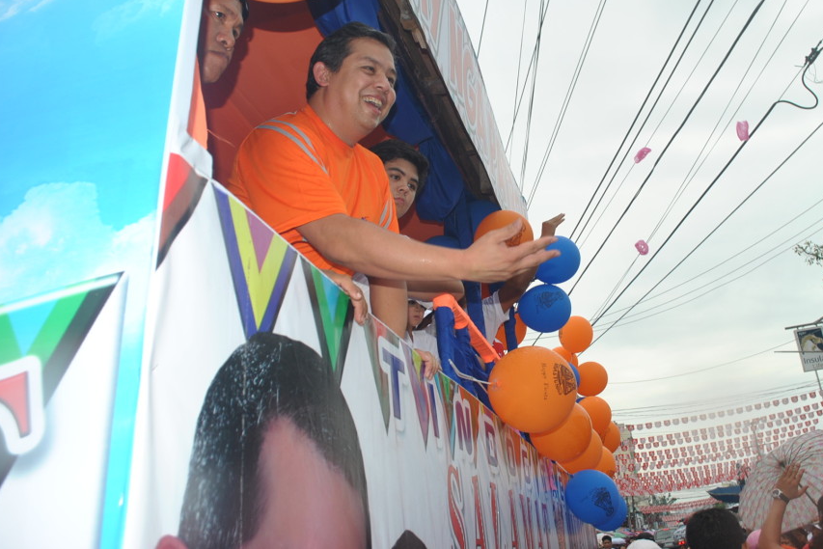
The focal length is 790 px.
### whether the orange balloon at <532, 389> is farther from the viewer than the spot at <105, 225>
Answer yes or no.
yes

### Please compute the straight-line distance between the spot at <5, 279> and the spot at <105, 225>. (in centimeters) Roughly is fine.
12 centimeters

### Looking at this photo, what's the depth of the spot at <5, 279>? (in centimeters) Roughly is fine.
84 centimeters

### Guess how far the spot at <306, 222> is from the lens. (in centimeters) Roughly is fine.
129 centimeters

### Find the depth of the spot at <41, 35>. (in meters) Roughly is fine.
0.93 meters

